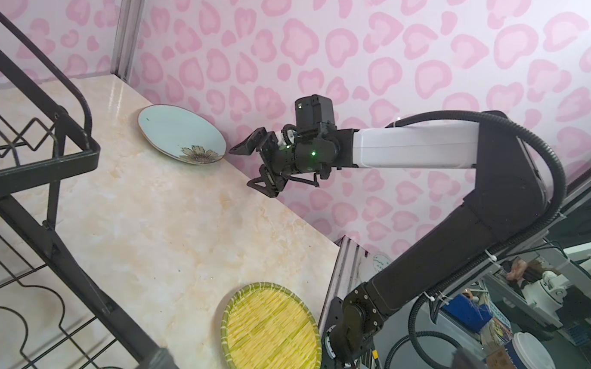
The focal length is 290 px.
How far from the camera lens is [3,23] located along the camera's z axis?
0.820ft

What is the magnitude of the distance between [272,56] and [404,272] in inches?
20.88

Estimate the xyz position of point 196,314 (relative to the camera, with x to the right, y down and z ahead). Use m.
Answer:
(-0.150, 0.186, 0.438)

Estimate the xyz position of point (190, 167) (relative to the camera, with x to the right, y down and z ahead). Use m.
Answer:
(-0.234, -0.034, 0.659)

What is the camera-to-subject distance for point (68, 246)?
41.5cm

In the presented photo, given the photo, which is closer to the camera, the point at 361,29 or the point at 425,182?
the point at 361,29

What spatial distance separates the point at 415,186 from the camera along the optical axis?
68.9 cm

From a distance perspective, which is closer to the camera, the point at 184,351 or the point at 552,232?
the point at 184,351

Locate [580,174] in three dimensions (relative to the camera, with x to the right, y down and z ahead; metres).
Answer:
(0.577, -0.019, 0.559)

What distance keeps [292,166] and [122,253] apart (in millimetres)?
303

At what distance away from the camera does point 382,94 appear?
64.1 centimetres

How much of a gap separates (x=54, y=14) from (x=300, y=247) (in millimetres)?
655

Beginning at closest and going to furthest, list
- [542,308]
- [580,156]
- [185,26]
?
[580,156] → [185,26] → [542,308]

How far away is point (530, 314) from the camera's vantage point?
1047 millimetres

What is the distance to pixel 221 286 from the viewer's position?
19.38 inches

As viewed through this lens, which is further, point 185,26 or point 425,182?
point 185,26

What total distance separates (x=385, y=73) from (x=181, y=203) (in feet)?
1.612

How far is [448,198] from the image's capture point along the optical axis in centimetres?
67.4

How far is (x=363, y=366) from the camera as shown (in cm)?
50.8

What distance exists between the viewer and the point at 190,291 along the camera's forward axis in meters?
0.458

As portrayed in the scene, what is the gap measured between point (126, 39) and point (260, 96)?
352mm

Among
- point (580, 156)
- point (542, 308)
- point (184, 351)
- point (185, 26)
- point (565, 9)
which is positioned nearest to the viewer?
point (184, 351)

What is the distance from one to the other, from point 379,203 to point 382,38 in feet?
1.159
